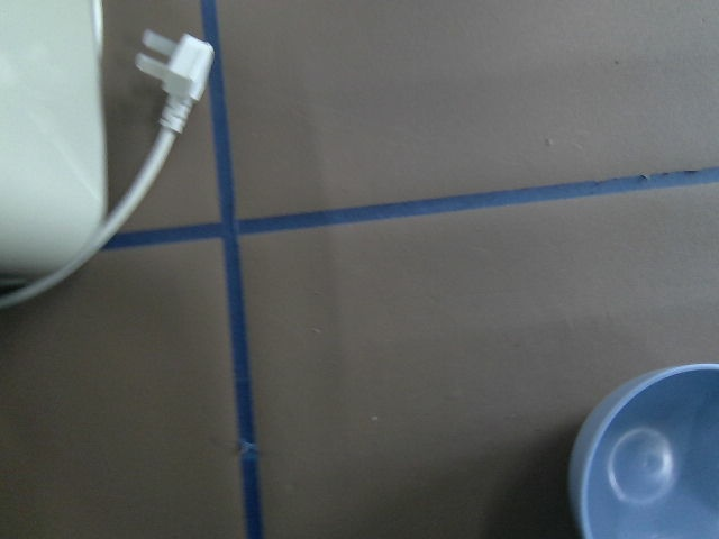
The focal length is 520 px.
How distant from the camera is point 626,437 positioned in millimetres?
316

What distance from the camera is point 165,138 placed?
0.32 metres

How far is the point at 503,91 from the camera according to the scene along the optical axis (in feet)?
1.10

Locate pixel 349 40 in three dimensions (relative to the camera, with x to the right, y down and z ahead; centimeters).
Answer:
(-0.6, -14.8, 33.4)

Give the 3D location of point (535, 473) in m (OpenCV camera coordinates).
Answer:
(0.107, 0.123, 0.319)

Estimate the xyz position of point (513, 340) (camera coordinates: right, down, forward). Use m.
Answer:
(0.096, 0.042, 0.325)

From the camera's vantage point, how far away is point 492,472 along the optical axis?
12.52 inches

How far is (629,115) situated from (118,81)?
326mm

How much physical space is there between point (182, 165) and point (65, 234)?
8.6 centimetres

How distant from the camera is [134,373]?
314mm

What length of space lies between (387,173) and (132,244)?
163 millimetres

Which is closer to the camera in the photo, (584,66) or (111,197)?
(111,197)

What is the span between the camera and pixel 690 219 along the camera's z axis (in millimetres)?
335

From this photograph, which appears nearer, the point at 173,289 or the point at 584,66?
the point at 173,289

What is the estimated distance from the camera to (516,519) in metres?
0.32

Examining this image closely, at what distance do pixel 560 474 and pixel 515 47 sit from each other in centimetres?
27.1

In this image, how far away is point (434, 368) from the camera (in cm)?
32.1

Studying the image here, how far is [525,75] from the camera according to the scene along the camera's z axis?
0.34 m

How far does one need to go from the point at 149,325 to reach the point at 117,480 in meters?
0.09

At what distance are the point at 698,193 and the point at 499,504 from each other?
235 mm
